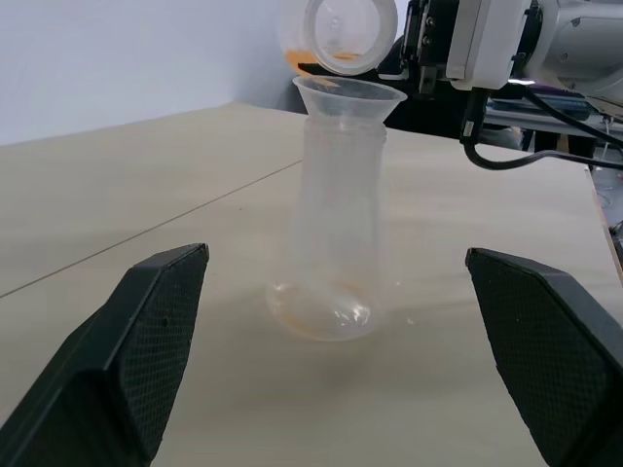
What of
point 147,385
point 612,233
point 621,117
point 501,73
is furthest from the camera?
point 612,233

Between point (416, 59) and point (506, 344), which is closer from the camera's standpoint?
point (506, 344)

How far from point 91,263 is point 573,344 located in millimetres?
311

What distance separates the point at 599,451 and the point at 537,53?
0.769ft

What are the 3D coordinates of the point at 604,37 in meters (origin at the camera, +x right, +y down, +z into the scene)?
(0.167, -0.114, 0.217)

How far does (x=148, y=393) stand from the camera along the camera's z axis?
0.07 meters

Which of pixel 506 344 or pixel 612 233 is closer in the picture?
pixel 506 344

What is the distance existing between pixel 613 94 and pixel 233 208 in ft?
1.06

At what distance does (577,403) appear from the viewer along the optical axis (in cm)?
6.2

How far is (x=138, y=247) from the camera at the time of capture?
31.5 centimetres

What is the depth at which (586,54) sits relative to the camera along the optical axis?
223mm

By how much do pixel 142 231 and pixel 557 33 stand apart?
338 millimetres

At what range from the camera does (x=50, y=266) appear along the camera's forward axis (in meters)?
0.28

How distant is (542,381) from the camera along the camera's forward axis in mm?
70

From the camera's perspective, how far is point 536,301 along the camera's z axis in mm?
73

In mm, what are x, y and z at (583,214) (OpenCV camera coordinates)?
(324, -24, 452)

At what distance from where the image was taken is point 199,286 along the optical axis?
9.6 centimetres
